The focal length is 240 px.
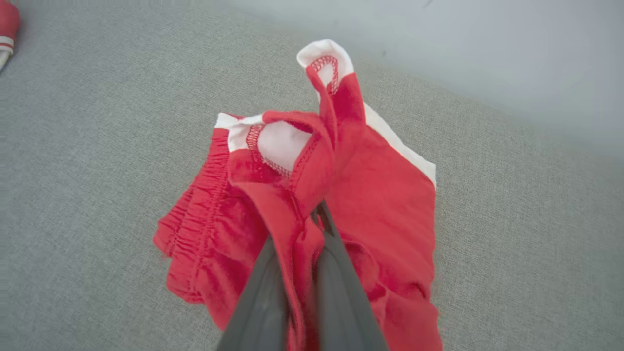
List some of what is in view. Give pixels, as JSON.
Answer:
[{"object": "shorts", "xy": [390, 194]}]

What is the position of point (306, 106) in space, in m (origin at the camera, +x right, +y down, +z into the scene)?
(-0.006, -0.082, 0.222)

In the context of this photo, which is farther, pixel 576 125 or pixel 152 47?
pixel 576 125

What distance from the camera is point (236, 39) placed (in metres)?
0.25

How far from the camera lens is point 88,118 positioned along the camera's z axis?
0.678 ft

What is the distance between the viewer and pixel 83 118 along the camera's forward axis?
0.678ft

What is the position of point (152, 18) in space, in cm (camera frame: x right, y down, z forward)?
(-18.0, -19.5, 25.5)

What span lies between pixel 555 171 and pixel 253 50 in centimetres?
31.7

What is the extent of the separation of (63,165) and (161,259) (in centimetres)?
12.7

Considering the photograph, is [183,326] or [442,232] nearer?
[183,326]

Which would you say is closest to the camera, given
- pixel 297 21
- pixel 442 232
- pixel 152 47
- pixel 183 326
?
pixel 183 326

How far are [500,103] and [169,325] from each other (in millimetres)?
503

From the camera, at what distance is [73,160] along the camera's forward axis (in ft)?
0.64

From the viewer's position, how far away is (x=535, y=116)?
0.36 meters

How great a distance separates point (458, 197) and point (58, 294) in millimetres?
322

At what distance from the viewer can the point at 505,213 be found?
0.20 m

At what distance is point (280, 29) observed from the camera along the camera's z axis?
26.2 centimetres

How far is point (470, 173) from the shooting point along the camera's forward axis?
8.19 inches
